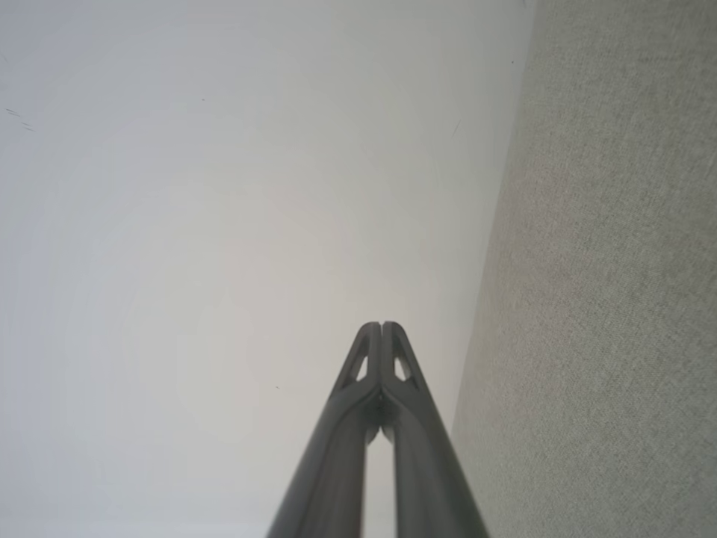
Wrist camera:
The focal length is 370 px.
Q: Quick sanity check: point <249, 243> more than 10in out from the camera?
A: Yes.
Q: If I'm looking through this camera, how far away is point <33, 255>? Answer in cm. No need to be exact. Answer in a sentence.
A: Relative to the camera, point <33, 255> sits at a depth of 54cm.
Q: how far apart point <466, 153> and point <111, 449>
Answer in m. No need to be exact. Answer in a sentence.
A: As the crow flies, point <466, 153> to point <111, 449> is 0.84m.
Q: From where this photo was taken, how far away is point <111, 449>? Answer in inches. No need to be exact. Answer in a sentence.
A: Point <111, 449> lies at roughly 28in from the camera.
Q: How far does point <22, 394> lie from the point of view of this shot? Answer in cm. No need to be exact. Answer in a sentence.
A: Measured from the camera, point <22, 394> is 65cm away.
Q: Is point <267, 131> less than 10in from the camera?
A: No.
